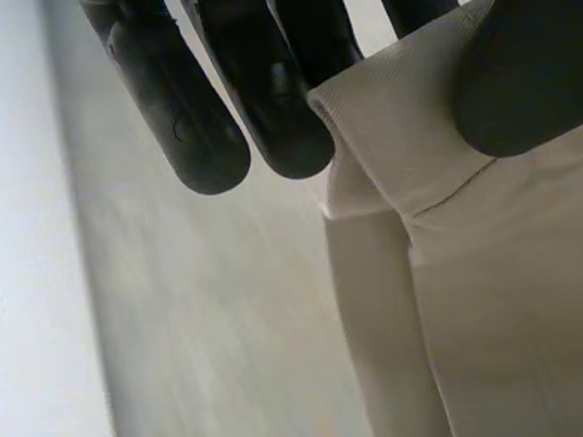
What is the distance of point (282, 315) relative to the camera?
63.8cm

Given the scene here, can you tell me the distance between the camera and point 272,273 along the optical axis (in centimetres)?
65.8

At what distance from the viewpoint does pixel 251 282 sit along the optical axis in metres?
0.666

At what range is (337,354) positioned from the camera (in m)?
0.597

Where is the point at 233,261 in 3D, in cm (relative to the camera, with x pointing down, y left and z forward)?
(4.8, 6.4, 68.2)

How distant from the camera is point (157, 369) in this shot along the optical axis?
68.0cm

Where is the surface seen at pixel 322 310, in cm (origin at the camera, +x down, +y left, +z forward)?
(9.6, -3.4, 61.7)

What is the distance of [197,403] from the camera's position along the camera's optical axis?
65.1 cm

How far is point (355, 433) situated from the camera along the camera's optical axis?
57.0 cm

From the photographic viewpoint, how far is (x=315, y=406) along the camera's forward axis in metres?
0.594

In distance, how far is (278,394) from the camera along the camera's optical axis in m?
0.616
